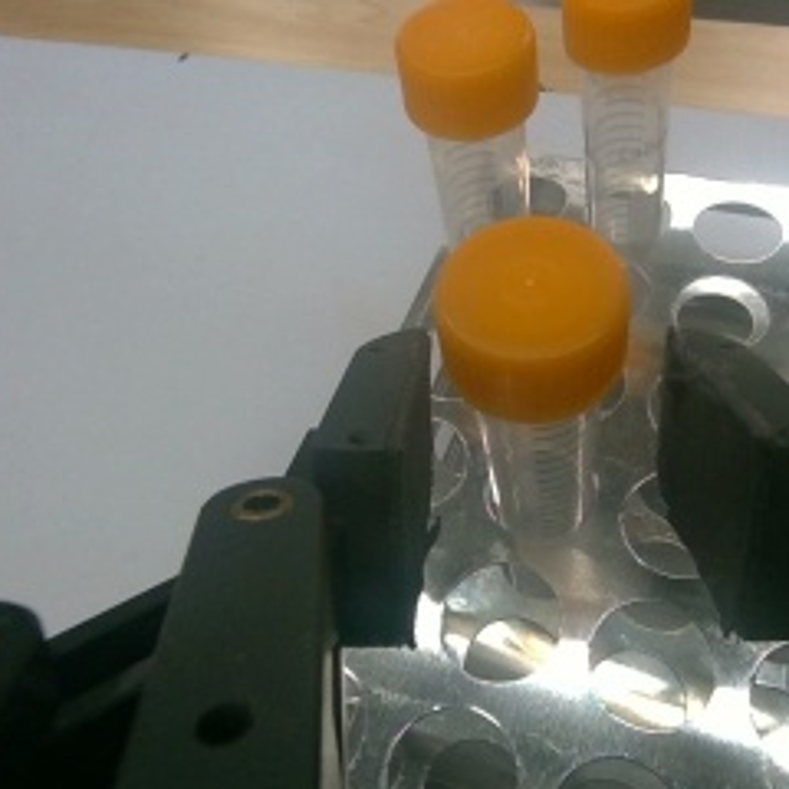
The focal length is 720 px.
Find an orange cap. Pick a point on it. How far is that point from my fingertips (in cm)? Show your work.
Where the fingertips would meet: at (552, 436), depth ≈ 11.2 cm
Orange cap: at (534, 294), depth ≈ 7.2 cm
Ahead = object depth - fingertip depth = 7.2 - 11.2 = -4.0 cm
Right of the fingertips ≈ -0.5 cm
Down from the fingertips ≈ -1.7 cm
Distance = sqrt(ahead^2 + right^2 + down^2) = sqrt((-4.0)^2 + (-0.5)^2 + (-1.7)^2) = 4.4 cm
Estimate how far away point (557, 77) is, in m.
0.348
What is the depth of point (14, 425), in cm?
23.4
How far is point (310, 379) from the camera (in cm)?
23.3
